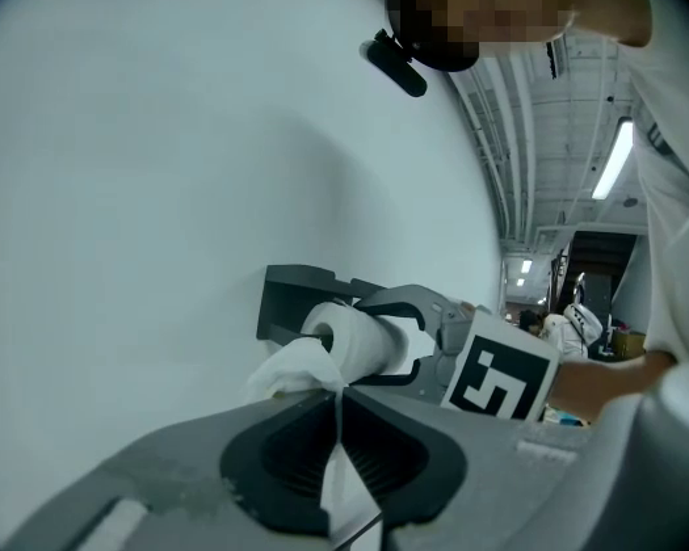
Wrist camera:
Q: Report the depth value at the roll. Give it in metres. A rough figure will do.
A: 0.20 m.
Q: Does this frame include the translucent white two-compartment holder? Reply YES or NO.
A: NO.
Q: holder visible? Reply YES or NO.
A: YES.
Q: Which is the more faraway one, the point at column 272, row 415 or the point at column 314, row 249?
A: The point at column 314, row 249.
